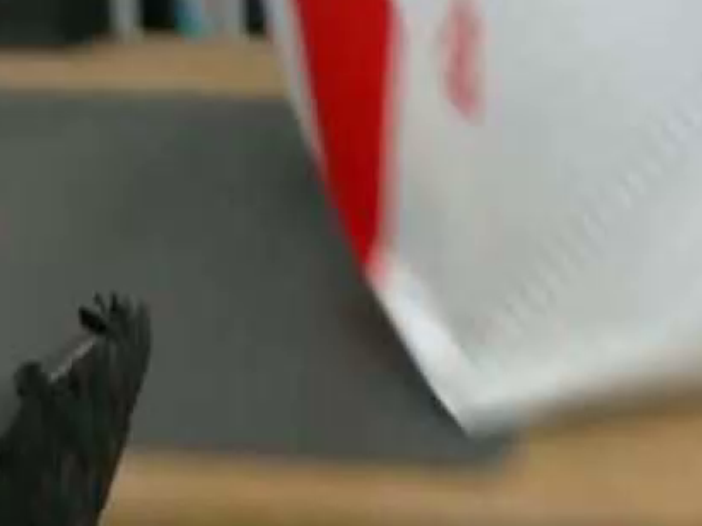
Range to the takeout bag at (661, 40)? Approximately 8.0 in.
Straight-line distance, the spot at (146, 57) to the takeout bag at (661, 40)? Approximately 23.8 in.
From where the camera stands, is the spot at (537, 207) or the spot at (146, 57) closer? The spot at (537, 207).
Give the depth of the spot at (320, 378) relative to the camera. Approximately 9.9 in.
Depth estimate for the spot at (390, 65), please. Approximately 8.7 in.
How far does the camera sit from the spot at (526, 111)? Approximately 8.2 in.
the spot at (482, 518) further than 5 in from cam
Write 1 for yes and 0 for no. 1
Between the spot at (320, 378) and the spot at (482, 518), how far is it? Approximately 2.9 in.
